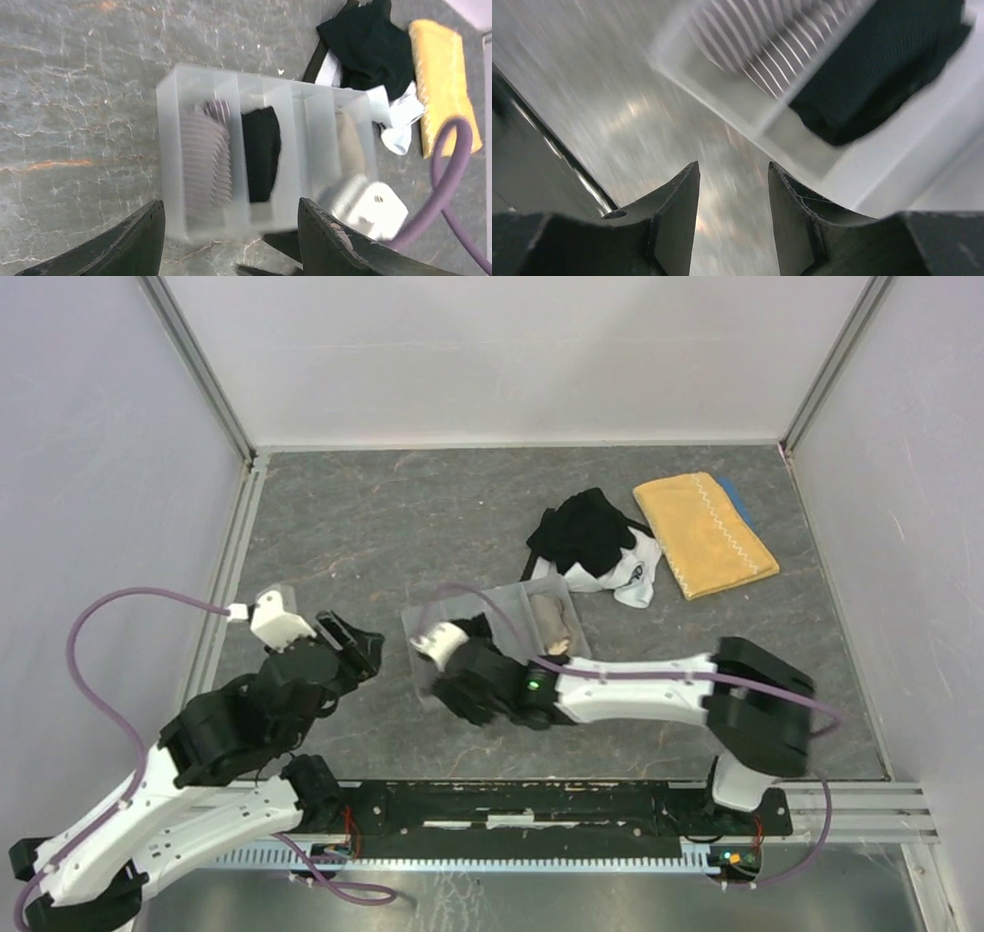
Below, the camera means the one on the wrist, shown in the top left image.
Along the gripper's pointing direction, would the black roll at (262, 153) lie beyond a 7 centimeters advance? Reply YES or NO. YES
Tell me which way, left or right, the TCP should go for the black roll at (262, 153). right
